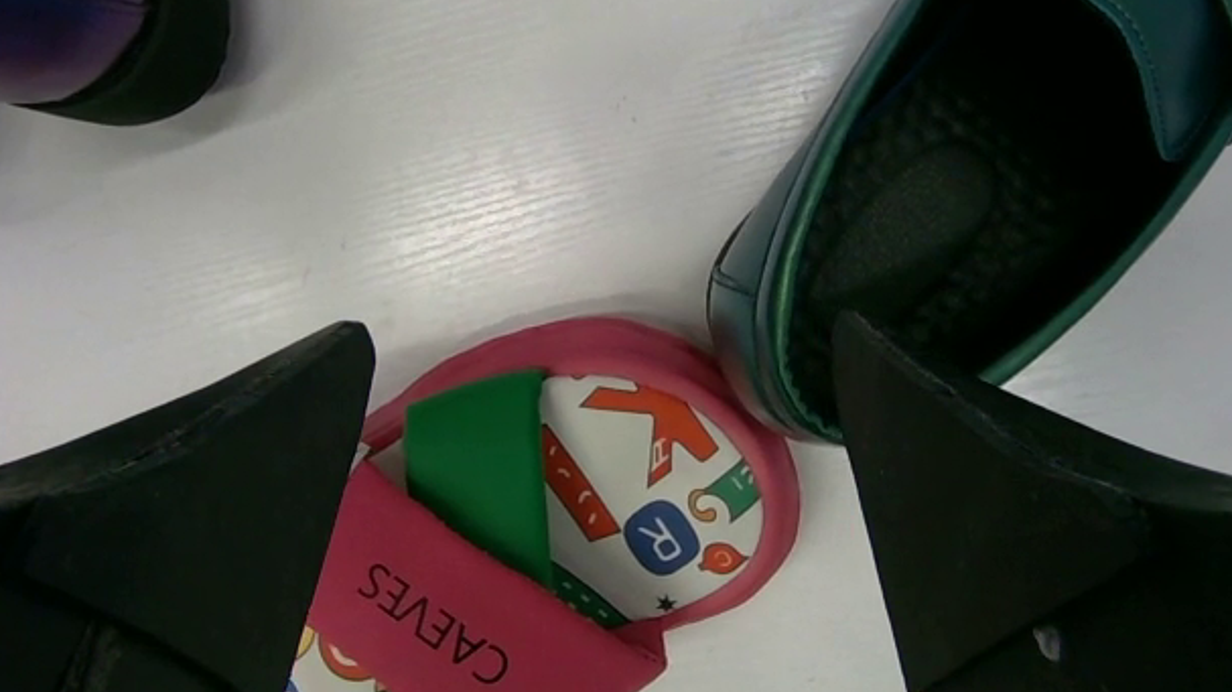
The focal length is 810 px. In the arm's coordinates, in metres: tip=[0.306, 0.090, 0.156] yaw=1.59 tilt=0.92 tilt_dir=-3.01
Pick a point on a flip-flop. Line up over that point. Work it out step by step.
Flip-flop: at (597, 506)
Where the gripper would land: (668, 301)
Error right in the image ≈ -0.020 m
Error up in the image ≈ -0.063 m
Image right, in the arm's axes = (cos(yaw), sin(yaw)) = (cos(1.59), sin(1.59)) = (-0.019, 1.000)
Image up, in the arm's axes = (-sin(yaw), cos(yaw)) = (-1.000, -0.019)
Move = error right × image right + error up × image up = -0.020 × (-0.019, 1.000) + (-0.063) × (-1.000, -0.019) = (0.063, -0.019) m
Target = tip + move = (0.306, 0.090) + (0.063, -0.019) = (0.369, 0.071) m
Length of the move = √(0.063² + (-0.019)²) = 0.066 m
Lined up before the move (within 0.02 m)? 0.066 ≥ 0.02, so no
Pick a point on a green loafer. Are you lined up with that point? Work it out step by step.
Green loafer: at (1066, 63)
Where the gripper would land: (668, 301)
Error right in the image ≈ 0.117 m
Error up in the image ≈ 0.068 m
Image right, in the arm's axes = (cos(yaw), sin(yaw)) = (cos(1.59), sin(1.59)) = (-0.019, 1.000)
Image up, in the arm's axes = (-sin(yaw), cos(yaw)) = (-1.000, -0.019)
Move = error right × image right + error up × image up = 0.117 × (-0.019, 1.000) + 0.068 × (-1.000, -0.019) = (-0.070, 0.116) m
Target = tip + move = (0.306, 0.090) + (-0.070, 0.116) = (0.236, 0.206) m
Length of the move = √((-0.070)² + 0.116²) = 0.135 m
Lined up (within 0.02 m)? 0.135 ≥ 0.02, so no
